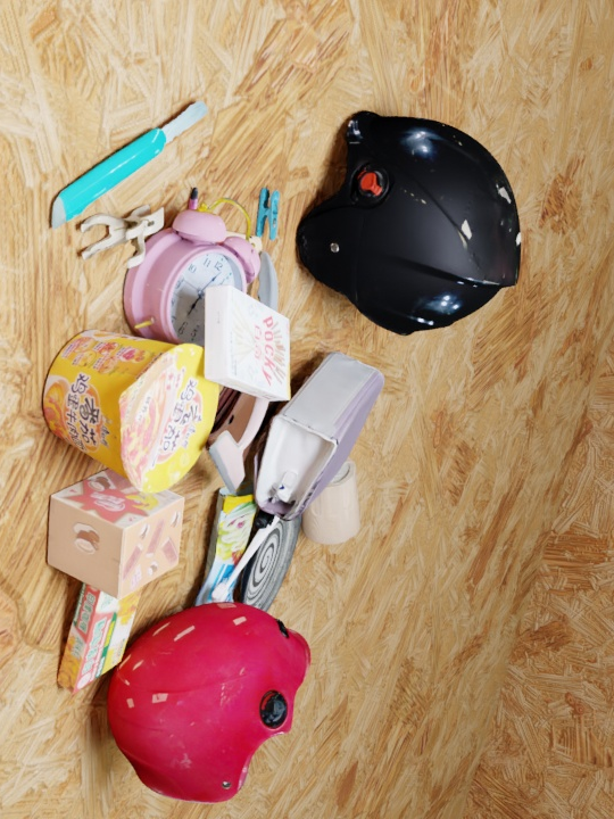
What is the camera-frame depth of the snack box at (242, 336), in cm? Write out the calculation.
Edges: (243, 292), (243, 393)
Real size across the line of sight ≈ 9.6 cm
Size in pixels = 393 - 292 = 101 px
Focal length ≈ 1040 px
Depth = focal length * real size / size in pixels = 1040 * 9.6 / 101 = 98.9 cm
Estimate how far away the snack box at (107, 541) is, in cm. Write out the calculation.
Edges: (47, 534), (181, 534)
Real size across the line of sight ≈ 13.0 cm
Size in pixels = 181 - 47 = 134 px
Depth = focal length * real size / size in pixels = 1040 * 13.0 / 134 = 100.9 cm
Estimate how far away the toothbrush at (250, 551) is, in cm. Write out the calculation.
Edges: (273, 515), (217, 602)
Real size across the line of sight ≈ 12.6 cm
Size in pixels = sqrt((273 - 217)^2 + (602 - 515)^2) = 103 px
Depth = focal length * real size / size in pixels = 1040 * 12.6 / 103 = 127.2 cm
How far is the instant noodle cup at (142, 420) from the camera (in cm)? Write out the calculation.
Edges: (41, 411), (216, 411)
Real size across the line of sight ≈ 15.8 cm
Size in pixels = 216 - 41 = 175 px
Depth = focal length * real size / size in pixels = 1040 * 15.8 / 175 = 93.9 cm
